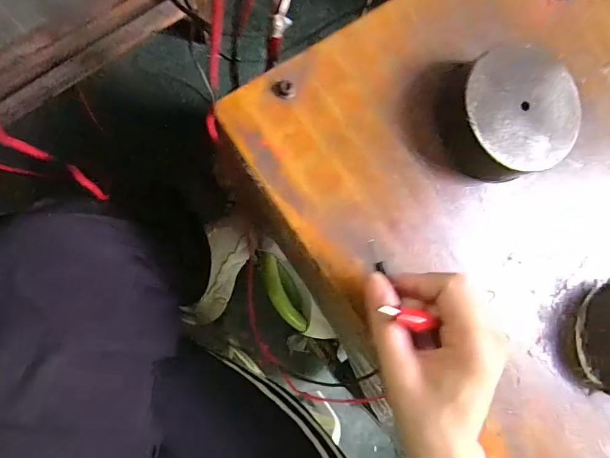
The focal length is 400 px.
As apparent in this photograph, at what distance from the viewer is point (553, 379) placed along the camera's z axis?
30.4 centimetres

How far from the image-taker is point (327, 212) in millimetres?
284

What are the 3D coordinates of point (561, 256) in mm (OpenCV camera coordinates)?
(203, 22, 317)

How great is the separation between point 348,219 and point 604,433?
267 millimetres

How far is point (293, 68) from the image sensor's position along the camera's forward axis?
0.283 meters

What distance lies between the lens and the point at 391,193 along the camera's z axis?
0.294m

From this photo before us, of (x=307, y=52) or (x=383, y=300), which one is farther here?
(x=307, y=52)

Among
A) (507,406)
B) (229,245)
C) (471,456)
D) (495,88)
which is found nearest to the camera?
(471,456)

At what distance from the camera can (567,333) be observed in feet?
1.039

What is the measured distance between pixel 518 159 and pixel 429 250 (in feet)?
0.282

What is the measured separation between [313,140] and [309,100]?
0.028m

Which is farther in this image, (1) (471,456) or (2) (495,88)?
(2) (495,88)

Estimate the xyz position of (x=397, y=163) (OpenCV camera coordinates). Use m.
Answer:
(0.068, -0.048, 0.295)

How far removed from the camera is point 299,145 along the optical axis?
0.282 meters

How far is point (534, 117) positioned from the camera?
0.277 metres

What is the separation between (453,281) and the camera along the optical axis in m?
0.237

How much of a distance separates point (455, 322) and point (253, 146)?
0.170m

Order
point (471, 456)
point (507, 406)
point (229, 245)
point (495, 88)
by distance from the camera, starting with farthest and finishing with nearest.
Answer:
point (229, 245) → point (507, 406) → point (495, 88) → point (471, 456)

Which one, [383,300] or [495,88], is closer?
[383,300]

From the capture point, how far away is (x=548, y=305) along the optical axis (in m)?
0.310

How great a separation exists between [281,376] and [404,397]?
27.88 inches

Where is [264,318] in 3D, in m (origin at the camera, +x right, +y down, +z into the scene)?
(-0.092, 0.206, 0.915)
